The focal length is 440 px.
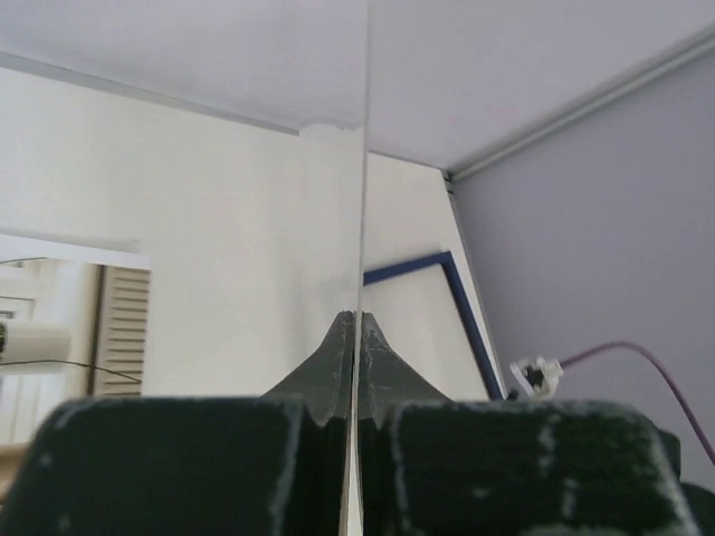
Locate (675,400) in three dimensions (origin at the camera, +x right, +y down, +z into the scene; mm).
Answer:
(543, 223, 747)

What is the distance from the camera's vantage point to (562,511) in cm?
2.9

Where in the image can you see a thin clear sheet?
(364, 168)

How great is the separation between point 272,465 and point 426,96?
2.423 feet

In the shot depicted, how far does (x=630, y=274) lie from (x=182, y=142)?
0.779 m

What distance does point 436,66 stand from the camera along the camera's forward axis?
62.6 centimetres

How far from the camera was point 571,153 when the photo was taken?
86.6 centimetres

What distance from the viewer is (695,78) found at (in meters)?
0.729

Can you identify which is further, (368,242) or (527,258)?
(527,258)

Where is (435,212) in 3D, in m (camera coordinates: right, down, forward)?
(0.154, -0.123, 0.911)

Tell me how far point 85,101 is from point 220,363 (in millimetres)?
321

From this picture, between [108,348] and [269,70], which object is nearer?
[108,348]

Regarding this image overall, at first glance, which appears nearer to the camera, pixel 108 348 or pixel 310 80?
pixel 108 348

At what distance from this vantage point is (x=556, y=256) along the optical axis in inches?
34.93

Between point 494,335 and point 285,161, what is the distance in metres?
0.609

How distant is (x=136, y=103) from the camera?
20.17 inches

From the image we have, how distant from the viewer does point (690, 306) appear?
73.4 centimetres

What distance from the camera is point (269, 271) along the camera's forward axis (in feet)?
1.863
